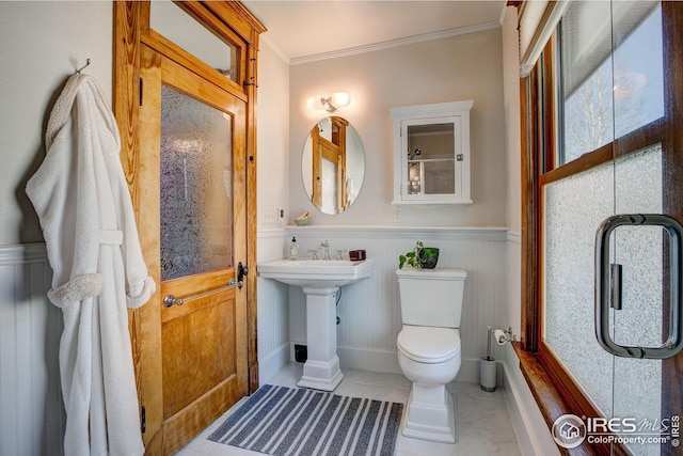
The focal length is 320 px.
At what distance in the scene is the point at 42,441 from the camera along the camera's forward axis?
3.57 feet

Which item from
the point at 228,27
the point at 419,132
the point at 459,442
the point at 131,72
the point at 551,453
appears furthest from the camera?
the point at 419,132

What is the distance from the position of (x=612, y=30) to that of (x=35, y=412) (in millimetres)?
2123

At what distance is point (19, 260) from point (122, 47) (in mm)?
919

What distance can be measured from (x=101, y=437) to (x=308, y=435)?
978 millimetres

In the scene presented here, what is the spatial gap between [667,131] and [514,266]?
1.46 m

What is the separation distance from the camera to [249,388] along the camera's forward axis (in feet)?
7.00

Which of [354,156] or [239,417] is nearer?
[239,417]

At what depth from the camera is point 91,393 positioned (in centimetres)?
110

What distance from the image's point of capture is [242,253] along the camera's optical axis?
2113mm

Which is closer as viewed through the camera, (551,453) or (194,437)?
(551,453)

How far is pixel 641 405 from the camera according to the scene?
722mm

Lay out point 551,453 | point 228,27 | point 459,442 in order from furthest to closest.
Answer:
1. point 228,27
2. point 459,442
3. point 551,453

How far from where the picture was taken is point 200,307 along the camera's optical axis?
1.76 metres

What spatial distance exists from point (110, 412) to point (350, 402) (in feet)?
4.45

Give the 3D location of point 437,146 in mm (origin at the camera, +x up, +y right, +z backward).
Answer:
(602, 709, -2377)

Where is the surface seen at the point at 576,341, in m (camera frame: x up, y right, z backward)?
(-0.43, 0.89, -1.21)

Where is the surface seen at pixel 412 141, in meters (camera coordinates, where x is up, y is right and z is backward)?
(0.65, 0.54, -2.42)

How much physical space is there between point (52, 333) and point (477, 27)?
2.94 m

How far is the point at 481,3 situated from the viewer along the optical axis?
208 cm

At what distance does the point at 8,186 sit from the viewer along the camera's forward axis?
1.00m

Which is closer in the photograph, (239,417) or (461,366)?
(239,417)

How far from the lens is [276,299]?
2.54m
